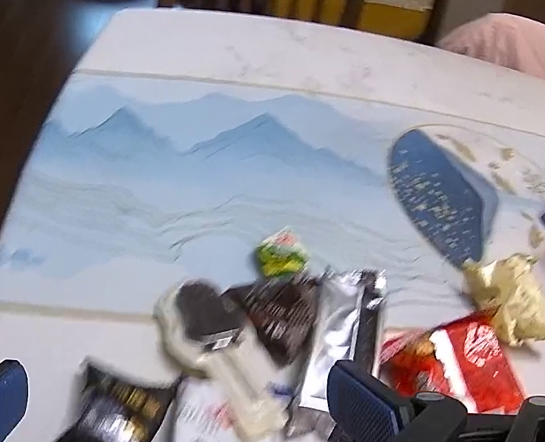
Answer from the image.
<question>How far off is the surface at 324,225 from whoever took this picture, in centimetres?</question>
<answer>approx. 40.3 centimetres</answer>
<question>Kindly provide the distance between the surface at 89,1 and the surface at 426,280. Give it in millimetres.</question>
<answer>approx. 2465 millimetres</answer>
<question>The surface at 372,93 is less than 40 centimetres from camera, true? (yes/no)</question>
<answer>no</answer>
